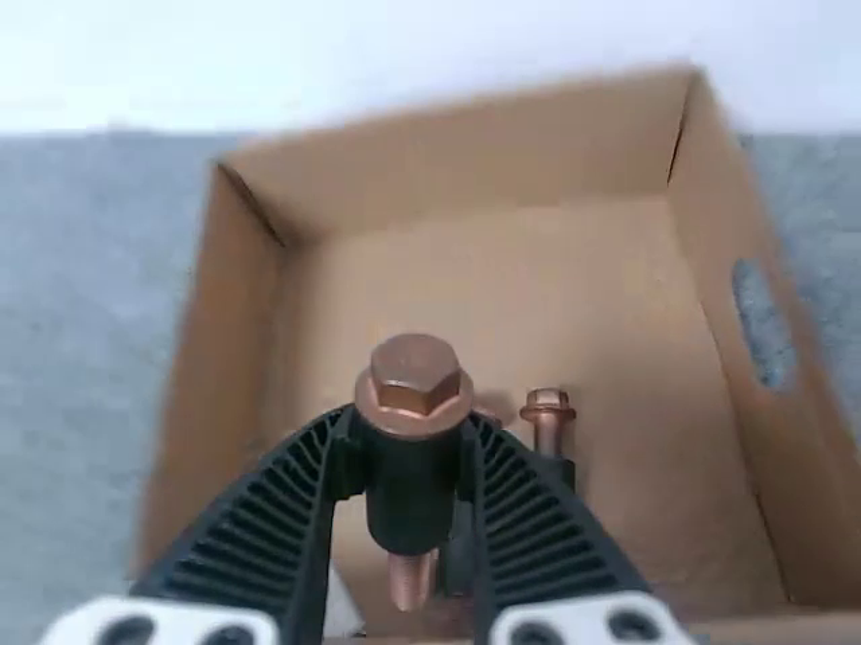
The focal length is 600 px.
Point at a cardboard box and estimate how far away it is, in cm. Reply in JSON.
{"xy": [560, 229], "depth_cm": 28.6}
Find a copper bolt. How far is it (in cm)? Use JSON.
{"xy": [548, 410], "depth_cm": 22.9}
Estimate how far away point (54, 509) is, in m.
0.258
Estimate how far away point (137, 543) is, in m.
0.172
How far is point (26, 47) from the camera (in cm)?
32.7
